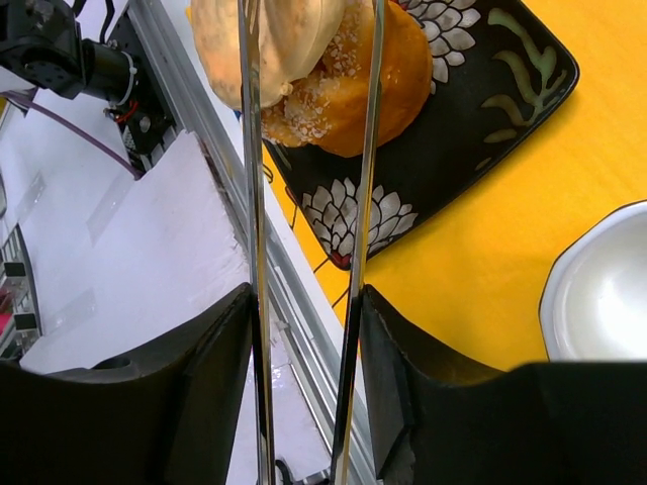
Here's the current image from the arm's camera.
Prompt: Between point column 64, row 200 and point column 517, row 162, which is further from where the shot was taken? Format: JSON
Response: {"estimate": "point column 64, row 200"}

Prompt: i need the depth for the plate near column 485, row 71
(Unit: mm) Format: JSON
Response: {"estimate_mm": 244}

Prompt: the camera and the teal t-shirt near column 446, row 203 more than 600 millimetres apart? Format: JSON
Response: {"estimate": null}

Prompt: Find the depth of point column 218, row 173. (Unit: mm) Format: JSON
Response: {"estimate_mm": 415}

